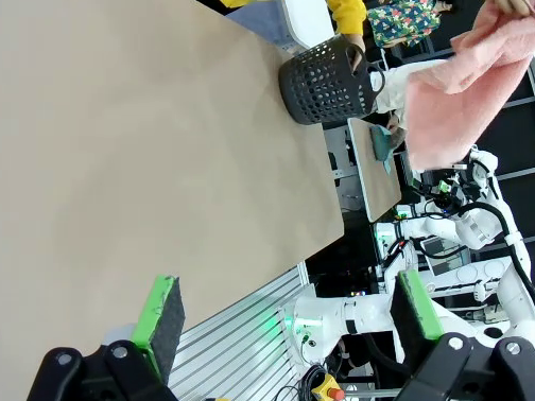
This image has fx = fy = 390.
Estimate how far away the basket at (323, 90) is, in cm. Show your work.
Actual span ~ 20.4 cm
Opposite edges: (314, 48), (347, 118)
Span in pixels = sqrt((347 - 314)**2 + (118 - 48)**2) = 77 px
Distance from the camera = focal length * actual span / span in pixels = 390 * 20.4 / 77 = 103.3 cm
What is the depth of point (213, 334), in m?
0.781
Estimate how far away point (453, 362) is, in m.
0.094
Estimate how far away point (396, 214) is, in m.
2.665
